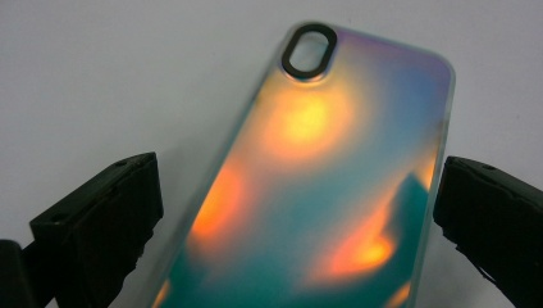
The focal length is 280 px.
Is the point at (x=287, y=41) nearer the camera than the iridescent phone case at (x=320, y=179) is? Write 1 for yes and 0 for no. 0
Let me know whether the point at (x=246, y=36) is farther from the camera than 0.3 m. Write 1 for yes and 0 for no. 0
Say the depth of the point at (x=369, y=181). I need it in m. 0.102
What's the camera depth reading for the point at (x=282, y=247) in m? 0.083
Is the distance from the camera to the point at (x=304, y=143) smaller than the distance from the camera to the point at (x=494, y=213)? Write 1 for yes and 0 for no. 0
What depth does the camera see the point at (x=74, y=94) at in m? 0.121
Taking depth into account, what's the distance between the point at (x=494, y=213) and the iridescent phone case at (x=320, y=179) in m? 0.051
